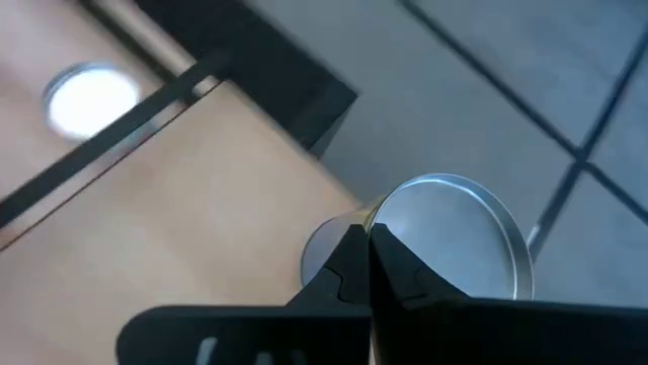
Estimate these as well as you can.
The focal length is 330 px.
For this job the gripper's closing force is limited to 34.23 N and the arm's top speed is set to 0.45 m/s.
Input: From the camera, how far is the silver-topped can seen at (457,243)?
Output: 14.0 cm.
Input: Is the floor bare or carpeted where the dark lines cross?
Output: Bare, with tile-like panels
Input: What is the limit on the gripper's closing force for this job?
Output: The gripper's closing force is limited to 34.23 N.
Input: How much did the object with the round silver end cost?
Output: Can't tell from the photo
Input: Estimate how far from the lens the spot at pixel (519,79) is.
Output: 166.2 cm.
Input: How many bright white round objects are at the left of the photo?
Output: One
